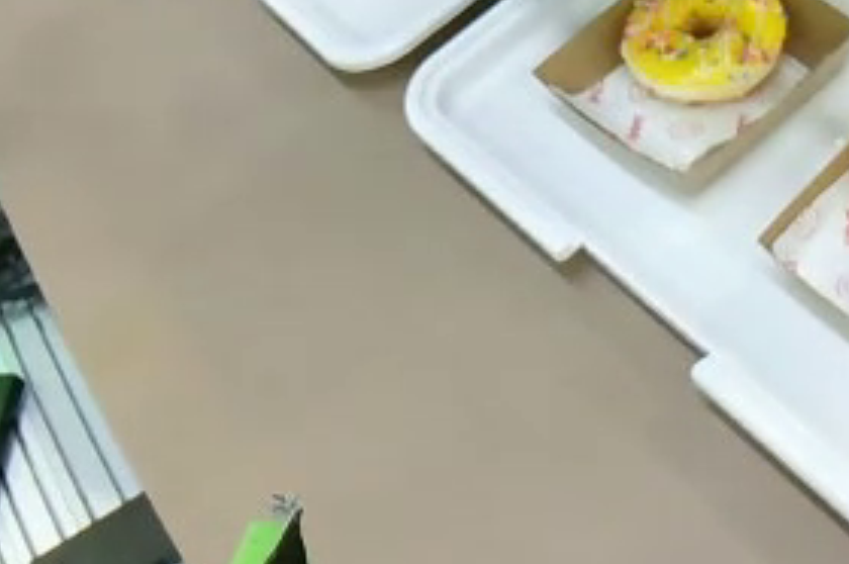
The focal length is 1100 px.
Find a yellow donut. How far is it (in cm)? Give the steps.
Pixel: (708, 31)
Endpoints: (626, 34), (783, 34)
Span in pixels = 783 - 626 = 157 px
Actual span ≈ 9.0 cm
Depth = focal length × actual span / span in pixels = 1100 × 9.0 / 157 = 63.1 cm
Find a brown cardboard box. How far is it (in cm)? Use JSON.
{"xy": [823, 31], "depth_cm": 60.0}
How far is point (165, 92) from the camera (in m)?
0.776
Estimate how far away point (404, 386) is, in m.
0.572
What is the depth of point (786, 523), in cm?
47.4
